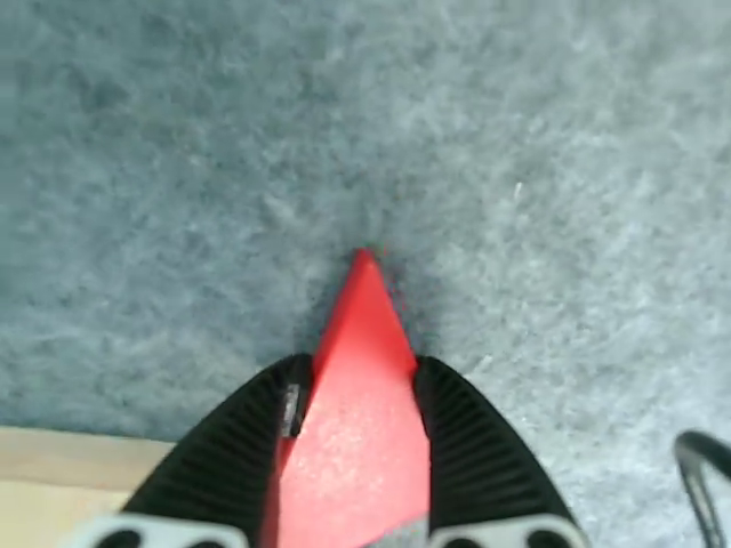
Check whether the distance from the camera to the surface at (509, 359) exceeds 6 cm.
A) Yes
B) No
A) Yes

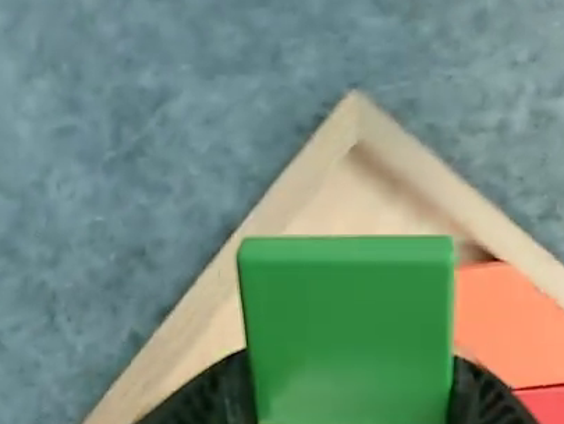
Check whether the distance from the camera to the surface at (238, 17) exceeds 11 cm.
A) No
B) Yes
B) Yes

